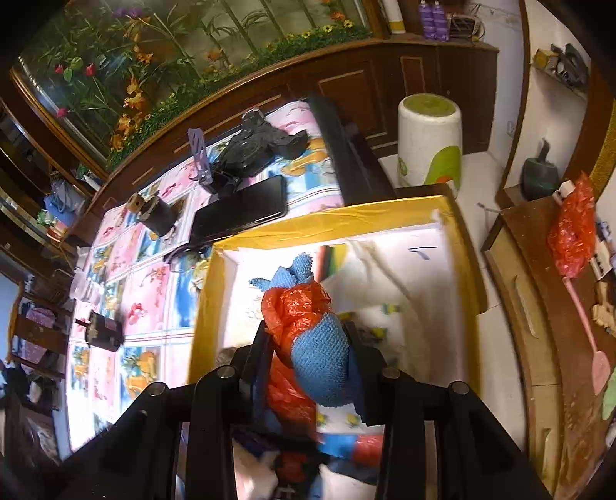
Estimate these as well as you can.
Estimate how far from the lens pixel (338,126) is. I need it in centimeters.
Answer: 34.7 centimeters.
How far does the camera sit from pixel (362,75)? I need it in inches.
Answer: 33.9 inches.
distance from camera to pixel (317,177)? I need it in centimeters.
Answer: 30.0 centimeters.
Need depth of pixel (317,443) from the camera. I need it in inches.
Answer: 5.7 inches.
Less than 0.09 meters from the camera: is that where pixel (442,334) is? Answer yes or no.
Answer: No.
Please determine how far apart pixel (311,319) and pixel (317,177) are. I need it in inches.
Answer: 9.6 inches.
